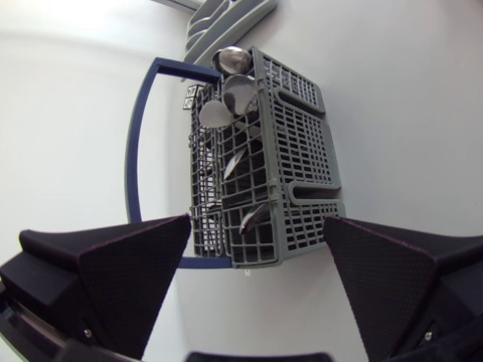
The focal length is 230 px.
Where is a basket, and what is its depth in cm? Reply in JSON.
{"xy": [284, 175], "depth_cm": 19.4}
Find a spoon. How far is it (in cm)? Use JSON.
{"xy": [232, 59], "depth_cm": 21.5}
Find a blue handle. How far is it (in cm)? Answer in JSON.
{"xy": [168, 66], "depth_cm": 21.8}
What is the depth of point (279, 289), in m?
0.30
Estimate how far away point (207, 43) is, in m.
0.55
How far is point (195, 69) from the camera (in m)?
0.24
